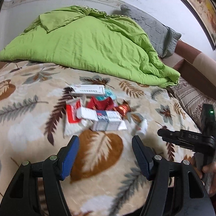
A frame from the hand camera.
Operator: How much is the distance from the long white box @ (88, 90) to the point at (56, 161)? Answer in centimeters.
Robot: Roughly 27.8 centimeters in a straight line.
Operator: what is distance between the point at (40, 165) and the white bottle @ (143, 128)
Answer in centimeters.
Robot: Straight line: 27.2 centimeters.
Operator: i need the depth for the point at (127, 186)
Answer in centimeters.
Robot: It's about 17.0 centimeters away.
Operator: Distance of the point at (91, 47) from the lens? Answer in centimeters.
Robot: Depth: 49.0 centimeters.
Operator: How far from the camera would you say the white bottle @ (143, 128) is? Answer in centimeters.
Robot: It's about 28.3 centimeters away.
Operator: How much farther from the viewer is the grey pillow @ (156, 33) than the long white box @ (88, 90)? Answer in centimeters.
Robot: Depth difference is 35.1 centimeters.
